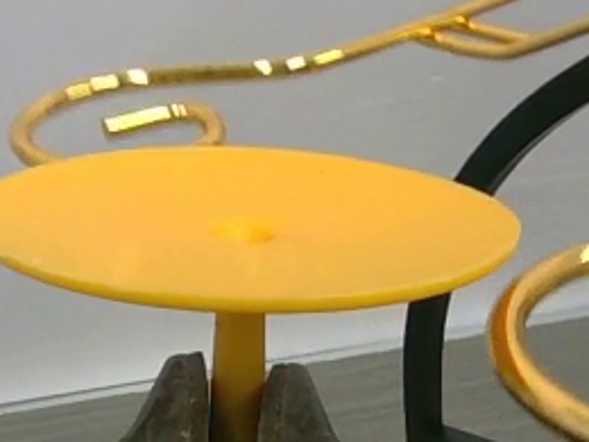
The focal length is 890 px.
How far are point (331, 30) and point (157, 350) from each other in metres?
0.21

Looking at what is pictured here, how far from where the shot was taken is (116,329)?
505mm

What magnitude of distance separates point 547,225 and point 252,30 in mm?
231

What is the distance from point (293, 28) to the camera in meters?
0.46

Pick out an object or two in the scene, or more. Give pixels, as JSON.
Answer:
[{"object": "orange plastic wine glass", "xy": [245, 225]}]

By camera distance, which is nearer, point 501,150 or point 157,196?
point 157,196

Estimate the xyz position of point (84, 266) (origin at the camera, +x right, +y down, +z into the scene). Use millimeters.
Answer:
(-24, 5, 102)

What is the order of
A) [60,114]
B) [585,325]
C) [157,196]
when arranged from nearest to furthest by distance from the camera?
[157,196], [60,114], [585,325]

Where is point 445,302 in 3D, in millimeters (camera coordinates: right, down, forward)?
(48, 27, 289)

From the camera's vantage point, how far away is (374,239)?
11.8cm

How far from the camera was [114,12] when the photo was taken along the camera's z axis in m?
0.42

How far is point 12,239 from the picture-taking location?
0.351ft

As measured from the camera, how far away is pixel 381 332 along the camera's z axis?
21.85 inches

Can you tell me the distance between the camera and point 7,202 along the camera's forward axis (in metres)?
0.12

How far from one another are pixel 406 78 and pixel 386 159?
1.86 inches

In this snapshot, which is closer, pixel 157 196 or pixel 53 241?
pixel 53 241

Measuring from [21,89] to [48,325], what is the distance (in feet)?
0.45

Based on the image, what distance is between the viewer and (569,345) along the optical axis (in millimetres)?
542
